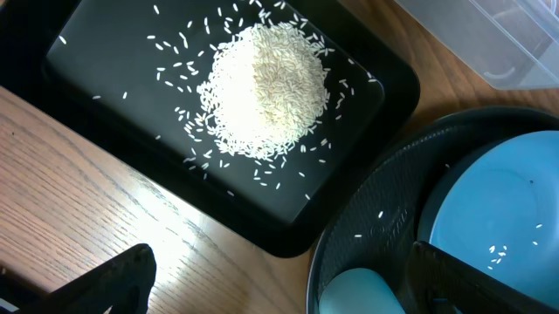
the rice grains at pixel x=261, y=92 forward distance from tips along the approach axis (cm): 17.4
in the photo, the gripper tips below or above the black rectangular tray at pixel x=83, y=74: below
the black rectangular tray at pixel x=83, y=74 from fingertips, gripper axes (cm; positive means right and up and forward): (-15.9, 3.3, 16.0)
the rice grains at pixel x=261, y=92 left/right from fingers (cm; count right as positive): -1.7
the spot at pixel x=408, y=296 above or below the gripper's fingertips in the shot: below
